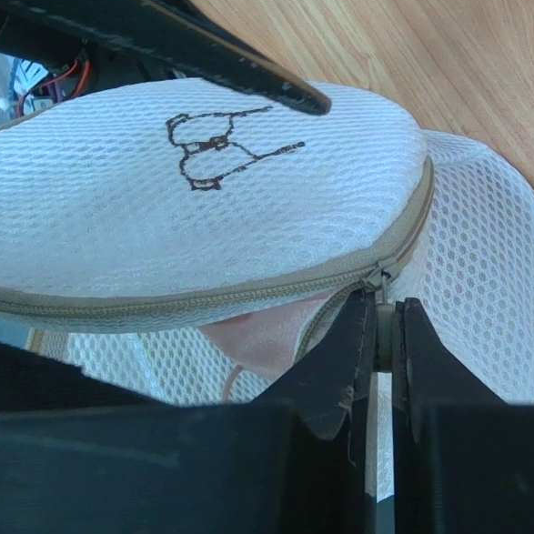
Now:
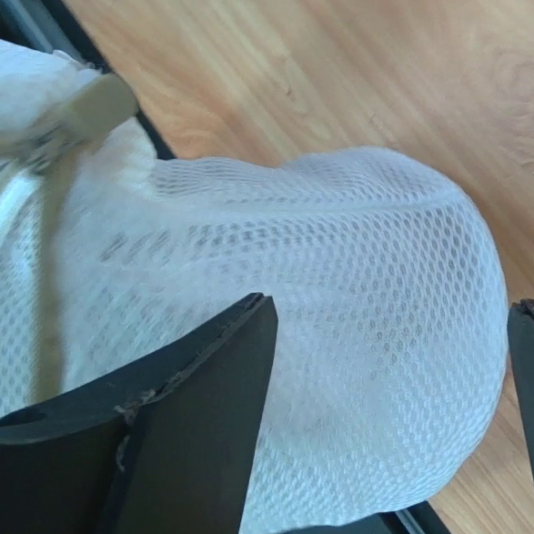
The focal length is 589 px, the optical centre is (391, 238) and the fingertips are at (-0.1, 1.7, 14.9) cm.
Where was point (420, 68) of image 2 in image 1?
[506, 76]
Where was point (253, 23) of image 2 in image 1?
[341, 19]
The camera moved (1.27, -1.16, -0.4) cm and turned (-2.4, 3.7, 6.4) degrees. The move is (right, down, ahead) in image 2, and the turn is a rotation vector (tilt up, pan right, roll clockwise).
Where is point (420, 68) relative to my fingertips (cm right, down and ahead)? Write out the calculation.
Same point in image 1: (506, 76)
Lens distortion: small
Corrected for the turn = (506, 76) rotated by (2.4, -3.7, -6.4) degrees = (448, 41)
Disparity in x = 448 - 420 = 28 px
Pixels from centre = 448 - 391 = 57 px
Depth = (focal length · move right - pixels from centre · move ahead) / disparity = (589 · 1.27 - 57 · (-0.4)) / 28 = (748.03 - (-22.8)) / 28 = 770.83 / 28 = 27.5 cm
Right of the camera = (x - centre x) · depth / focal length = (420 - 391) · 27.5 / 589 = 1.4 cm
Down from the camera = (y - centre y) · depth / focal length = (68 - 238) · 27.5 / 589 = -7.9 cm
From the fingertips = (right, down, depth) - fingertips = (1.4, -7.9, 27.5) - (-0.1, 1.7, 14.9) = (1.5, -9.6, 12.6) cm
Between the fingers? no
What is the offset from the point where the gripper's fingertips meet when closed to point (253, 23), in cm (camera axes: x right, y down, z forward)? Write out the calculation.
Same point in image 1: (341, 19)
Lens distortion: small
Corrected for the turn = (341, 19) rotated by (2.4, -3.7, -6.4) degrees = (275, -2)
Disparity in y = -2 - 23 = -25 px
Pixels from centre = -2 - 238 = -240 px
Depth = (focal length · move down - pixels from centre · move ahead) / disparity = (589 · (-1.16) - (-240) · (-0.4)) / (-25) = (-683.24 - 96) / (-25) = -779.24 / (-25) = 31.2 cm
Right of the camera = (x - centre x) · depth / focal length = (253 - 391) · 31.2 / 589 = -7.3 cm
Down from the camera = (y - centre y) · depth / focal length = (23 - 238) · 31.2 / 589 = -11.4 cm
From the fingertips = (right, down, depth) - fingertips = (-7.3, -11.4, 31.2) - (-0.1, 1.7, 14.9) = (-7.2, -13.1, 16.3) cm
Between the fingers? no
